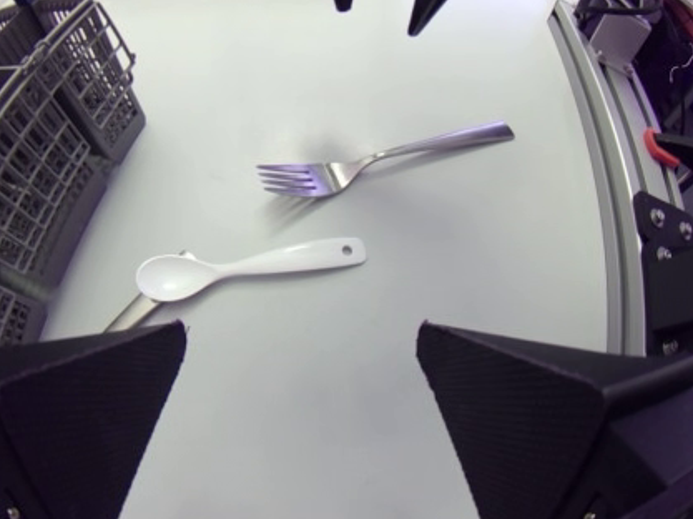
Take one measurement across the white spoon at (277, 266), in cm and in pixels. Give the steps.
True size ~ 13.1 cm
Endpoints: (136, 281), (364, 258)
Size in pixels = sqrt((364 - 136)**2 + (281 - 258)**2) = 229 px
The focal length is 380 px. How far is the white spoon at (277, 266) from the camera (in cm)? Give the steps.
Distance = focal length * true size / size in pixels = 380 * 13.1 / 229 = 21.7 cm
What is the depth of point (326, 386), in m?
0.189
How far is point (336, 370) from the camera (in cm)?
19.2
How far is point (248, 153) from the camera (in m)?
0.249
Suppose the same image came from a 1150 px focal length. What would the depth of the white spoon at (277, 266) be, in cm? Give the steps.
Distance = focal length * true size / size in pixels = 1150 * 13.1 / 229 = 65.8 cm
